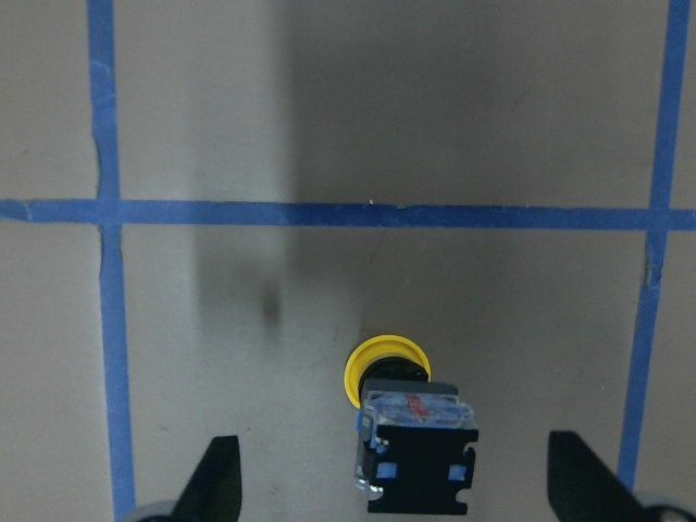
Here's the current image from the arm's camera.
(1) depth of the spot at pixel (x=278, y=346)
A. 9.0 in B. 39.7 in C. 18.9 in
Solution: A
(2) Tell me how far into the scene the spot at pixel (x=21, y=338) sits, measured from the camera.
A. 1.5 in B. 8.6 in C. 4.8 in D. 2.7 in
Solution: B
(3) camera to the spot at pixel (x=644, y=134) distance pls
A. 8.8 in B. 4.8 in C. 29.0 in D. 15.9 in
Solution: A
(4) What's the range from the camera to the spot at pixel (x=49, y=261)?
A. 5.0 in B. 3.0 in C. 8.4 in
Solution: C
